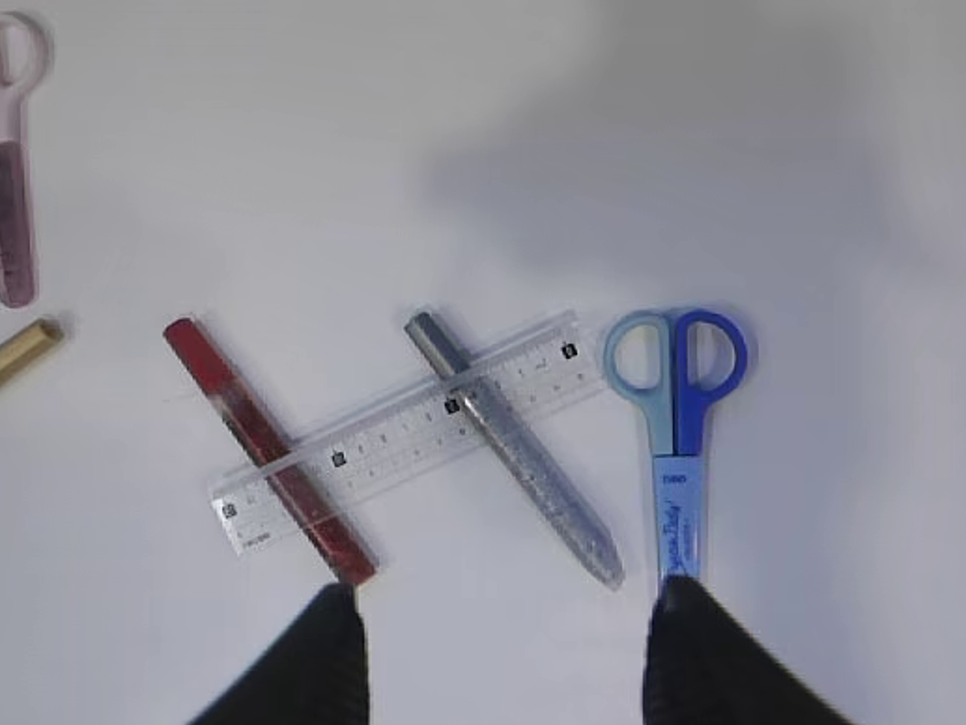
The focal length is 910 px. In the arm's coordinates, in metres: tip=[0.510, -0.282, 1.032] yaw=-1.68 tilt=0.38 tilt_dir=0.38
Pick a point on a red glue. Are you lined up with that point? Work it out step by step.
Red glue: pixel (266, 447)
Going straight down, the gripper lands at: (602, 418)
Error right in the image ≈ -0.134 m
Error up in the image ≈ -0.013 m
Image right, in the arm's axes = (cos(yaw), sin(yaw)) = (cos(-1.68), sin(-1.68)) = (-0.109, -0.994)
Image up, in the arm's axes = (-sin(yaw), cos(yaw)) = (0.994, -0.109)
Move = error right × image right + error up × image up = -0.134 × (-0.109, -0.994) + (-0.013) × (0.994, -0.109) = (0.002, 0.135) m
New position = tip + move = (0.510, -0.282) + (0.002, 0.135) = (0.512, -0.147) m
Length of the move = √(0.002² + 0.135²) = 0.135 m
Lined up (within 0.02 m)? 0.135 ≥ 0.02, so no
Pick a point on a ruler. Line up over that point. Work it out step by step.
Ruler: pixel (398, 436)
Going straight down, the gripper lands at: (602, 418)
Error right in the image ≈ -0.079 m
Error up in the image ≈ -0.007 m
Image right, in the arm's axes = (cos(yaw), sin(yaw)) = (cos(-1.68), sin(-1.68)) = (-0.109, -0.994)
Image up, in the arm's axes = (-sin(yaw), cos(yaw)) = (0.994, -0.109)
Move = error right × image right + error up × image up = -0.079 × (-0.109, -0.994) + (-0.007) × (0.994, -0.109) = (0.002, 0.079) m
New position = tip + move = (0.510, -0.282) + (0.002, 0.079) = (0.512, -0.203) m
Length of the move = √(0.002² + 0.079²) = 0.079 m
Lined up before moving (within 0.02 m)? 0.079 ≥ 0.02, so no
